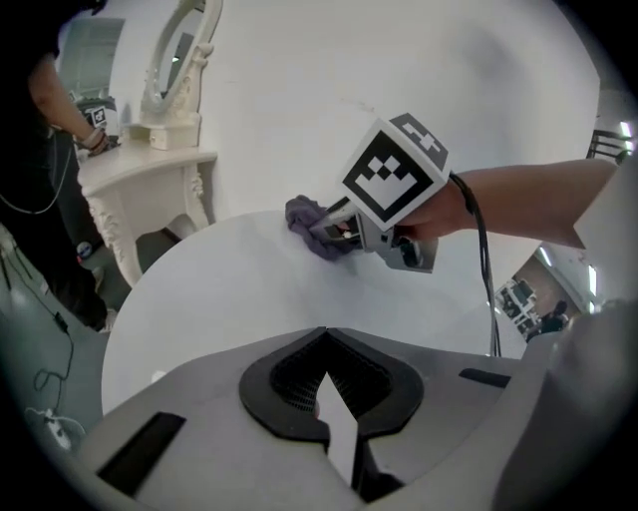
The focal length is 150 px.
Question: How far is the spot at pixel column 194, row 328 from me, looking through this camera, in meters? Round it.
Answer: 0.10 m

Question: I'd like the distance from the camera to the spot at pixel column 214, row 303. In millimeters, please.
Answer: 124 mm

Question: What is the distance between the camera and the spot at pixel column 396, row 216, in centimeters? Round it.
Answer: 11 cm

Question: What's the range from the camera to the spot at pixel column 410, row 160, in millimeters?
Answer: 85 mm

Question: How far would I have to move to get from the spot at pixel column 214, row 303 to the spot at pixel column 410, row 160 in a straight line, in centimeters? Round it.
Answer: 20 cm

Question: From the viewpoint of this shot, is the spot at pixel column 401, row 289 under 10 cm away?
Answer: no

